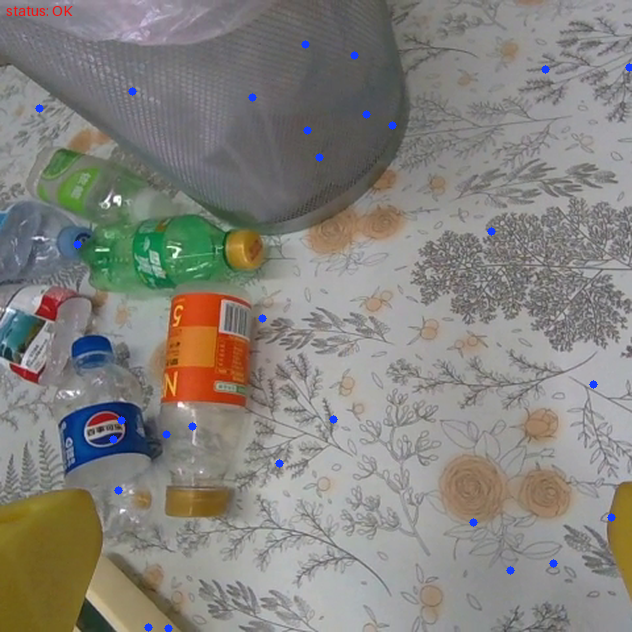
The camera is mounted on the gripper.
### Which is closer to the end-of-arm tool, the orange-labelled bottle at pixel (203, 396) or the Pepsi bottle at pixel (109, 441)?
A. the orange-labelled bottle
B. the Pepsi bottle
A

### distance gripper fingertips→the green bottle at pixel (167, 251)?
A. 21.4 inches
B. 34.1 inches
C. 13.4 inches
C

